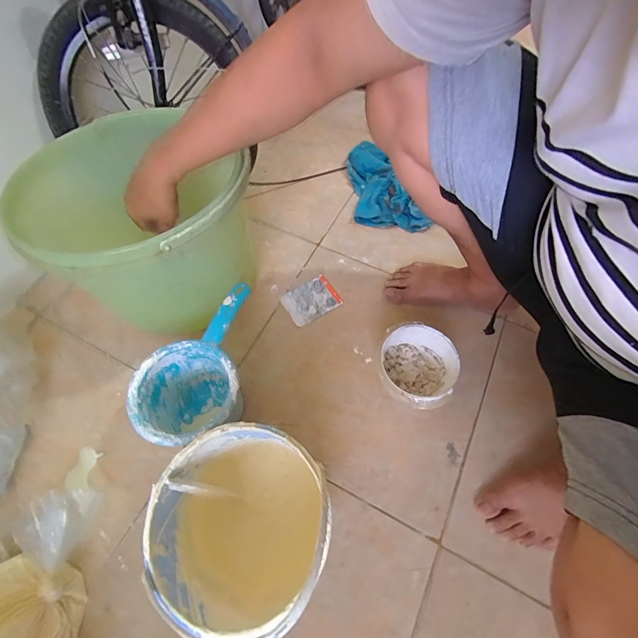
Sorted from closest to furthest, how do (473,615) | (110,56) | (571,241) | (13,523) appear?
(571,241) < (473,615) < (13,523) < (110,56)

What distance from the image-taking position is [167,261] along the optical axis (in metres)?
0.418

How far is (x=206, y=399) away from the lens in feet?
1.837

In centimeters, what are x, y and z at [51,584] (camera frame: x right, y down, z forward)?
(-33.8, 33.6, 42.0)

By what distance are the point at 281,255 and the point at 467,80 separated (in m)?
0.456

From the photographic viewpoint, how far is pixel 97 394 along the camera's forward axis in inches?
22.40

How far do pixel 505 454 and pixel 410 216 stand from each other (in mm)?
494

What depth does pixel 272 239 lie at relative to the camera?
72.8 cm

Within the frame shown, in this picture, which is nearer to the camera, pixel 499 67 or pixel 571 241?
pixel 571 241

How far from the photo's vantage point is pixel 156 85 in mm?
563

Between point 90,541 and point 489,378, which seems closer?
point 90,541

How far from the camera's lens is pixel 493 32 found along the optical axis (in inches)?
10.50

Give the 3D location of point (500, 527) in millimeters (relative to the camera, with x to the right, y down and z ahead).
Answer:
(256, 294, 468)

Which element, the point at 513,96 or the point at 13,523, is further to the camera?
the point at 13,523

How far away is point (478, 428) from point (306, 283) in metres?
0.402

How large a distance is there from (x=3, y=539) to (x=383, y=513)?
55.2 cm

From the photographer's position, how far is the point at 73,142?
1.524ft

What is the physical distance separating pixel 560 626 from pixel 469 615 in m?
0.261

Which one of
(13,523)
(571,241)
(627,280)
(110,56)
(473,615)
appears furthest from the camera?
(110,56)

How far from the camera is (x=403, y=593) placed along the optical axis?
17.43 inches

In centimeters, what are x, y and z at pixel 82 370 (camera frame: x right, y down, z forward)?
(-41.6, 9.0, 58.3)

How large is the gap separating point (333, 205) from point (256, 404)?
48.5 centimetres

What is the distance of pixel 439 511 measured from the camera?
48.5 cm
